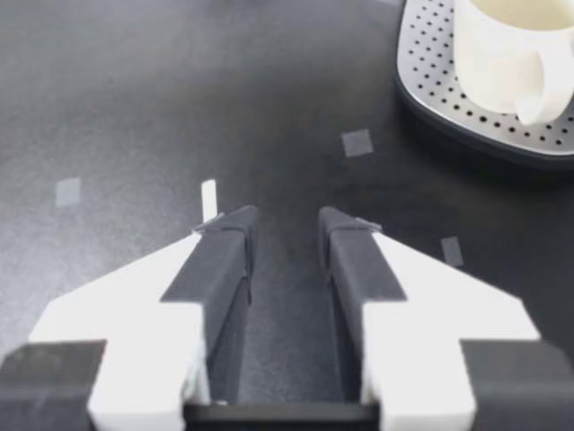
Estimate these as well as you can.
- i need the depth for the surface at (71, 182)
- ~41.9 cm
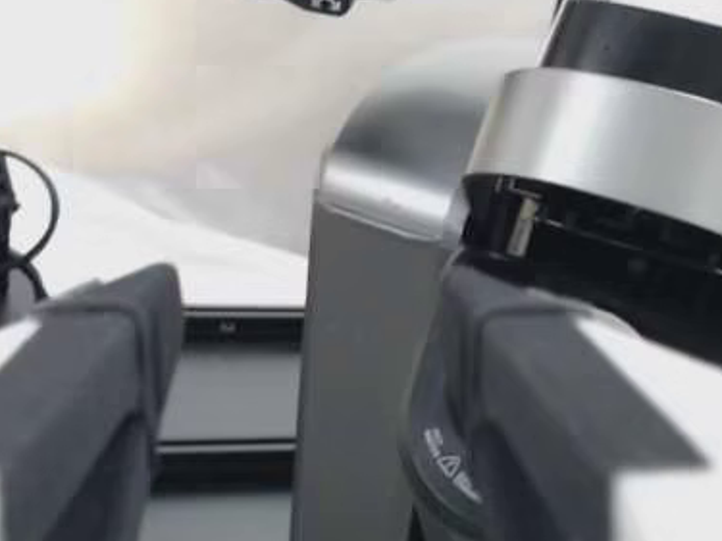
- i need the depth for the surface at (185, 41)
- ~93.2 cm
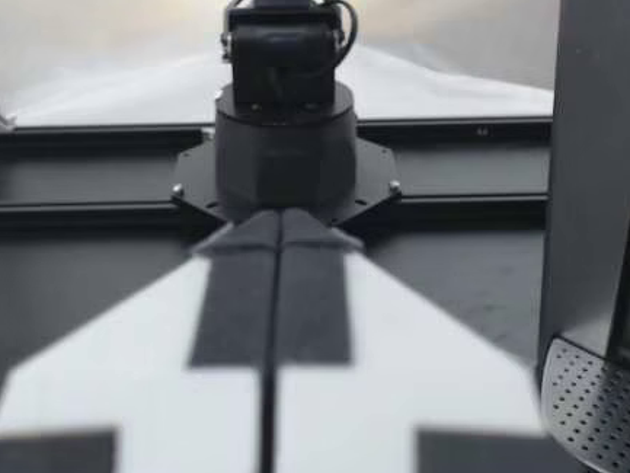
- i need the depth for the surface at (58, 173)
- ~89.5 cm
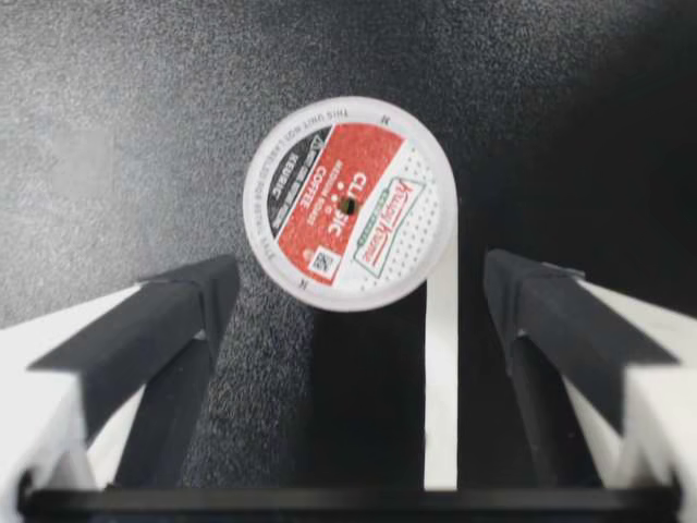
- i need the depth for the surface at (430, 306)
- ~18.8 cm
